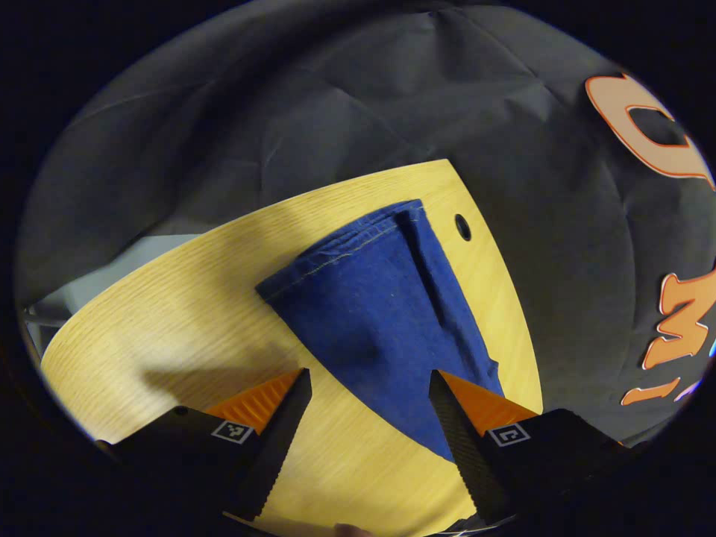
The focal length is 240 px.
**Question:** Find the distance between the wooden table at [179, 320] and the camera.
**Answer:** It's 116 mm away.

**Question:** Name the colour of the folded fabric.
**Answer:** Dark blue

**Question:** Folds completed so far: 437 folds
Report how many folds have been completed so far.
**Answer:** 437 folds

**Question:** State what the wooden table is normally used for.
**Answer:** Putting things on

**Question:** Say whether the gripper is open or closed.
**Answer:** The gripper is open.

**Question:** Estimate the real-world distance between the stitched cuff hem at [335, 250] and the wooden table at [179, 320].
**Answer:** Somewhere around 134 mm.

